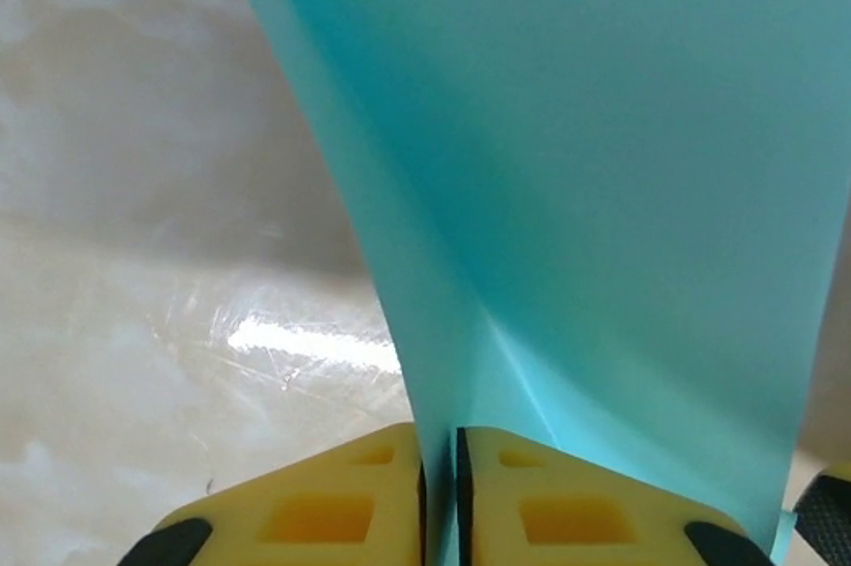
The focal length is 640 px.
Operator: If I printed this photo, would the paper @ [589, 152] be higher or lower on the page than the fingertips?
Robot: higher
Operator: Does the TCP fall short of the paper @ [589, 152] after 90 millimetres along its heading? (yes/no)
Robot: no
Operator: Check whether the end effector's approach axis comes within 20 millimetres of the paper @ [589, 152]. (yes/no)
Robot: no
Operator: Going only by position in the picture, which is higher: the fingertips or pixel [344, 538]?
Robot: the fingertips
